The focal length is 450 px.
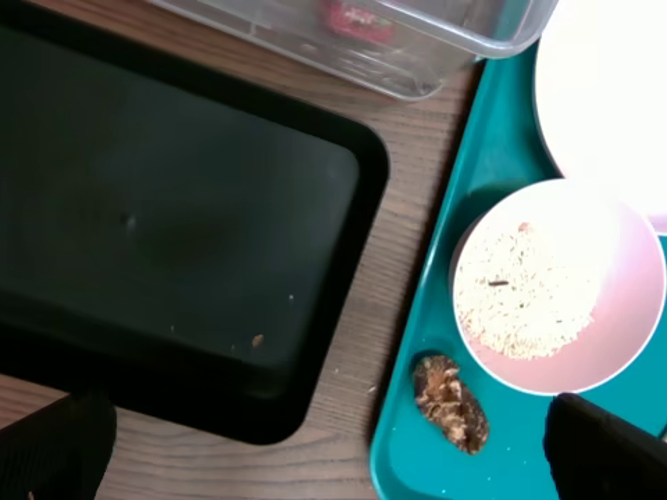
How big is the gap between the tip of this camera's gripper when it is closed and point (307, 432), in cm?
21.8

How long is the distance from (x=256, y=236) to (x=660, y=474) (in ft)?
0.769

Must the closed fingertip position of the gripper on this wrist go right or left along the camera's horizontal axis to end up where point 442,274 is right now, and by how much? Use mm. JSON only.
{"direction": "right", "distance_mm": 70}

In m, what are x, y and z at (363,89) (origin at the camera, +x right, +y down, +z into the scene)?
(0.018, -0.097, 0.273)

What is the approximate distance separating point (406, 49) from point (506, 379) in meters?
0.184

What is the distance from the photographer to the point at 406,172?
11.06 inches

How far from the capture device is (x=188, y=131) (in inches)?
10.42

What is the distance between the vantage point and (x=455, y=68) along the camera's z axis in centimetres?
22.7

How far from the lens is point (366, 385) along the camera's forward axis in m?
0.294

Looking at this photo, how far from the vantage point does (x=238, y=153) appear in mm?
268

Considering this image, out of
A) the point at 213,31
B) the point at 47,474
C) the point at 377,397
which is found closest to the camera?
the point at 47,474

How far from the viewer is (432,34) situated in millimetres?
168

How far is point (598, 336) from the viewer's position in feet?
0.885

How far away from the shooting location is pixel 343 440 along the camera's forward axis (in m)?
0.297

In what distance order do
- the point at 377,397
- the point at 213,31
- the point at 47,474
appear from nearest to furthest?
the point at 47,474
the point at 213,31
the point at 377,397

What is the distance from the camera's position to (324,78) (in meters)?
0.271

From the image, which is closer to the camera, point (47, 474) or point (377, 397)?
point (47, 474)

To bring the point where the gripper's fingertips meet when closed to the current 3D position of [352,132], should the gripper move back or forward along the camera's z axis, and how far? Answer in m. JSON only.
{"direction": "forward", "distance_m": 0.160}

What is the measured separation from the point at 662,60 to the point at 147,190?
32.5cm

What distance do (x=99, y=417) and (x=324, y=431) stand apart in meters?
0.227

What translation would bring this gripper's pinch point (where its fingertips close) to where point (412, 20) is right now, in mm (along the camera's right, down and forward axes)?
(31, -121, 75)

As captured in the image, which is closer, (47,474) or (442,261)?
(47,474)

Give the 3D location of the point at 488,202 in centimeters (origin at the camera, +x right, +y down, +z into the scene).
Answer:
(9.7, -3.0, 28.4)

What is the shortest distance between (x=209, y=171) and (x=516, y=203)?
0.181 metres

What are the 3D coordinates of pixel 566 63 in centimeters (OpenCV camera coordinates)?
(14.0, -11.3, 27.1)

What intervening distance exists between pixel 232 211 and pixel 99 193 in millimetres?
78
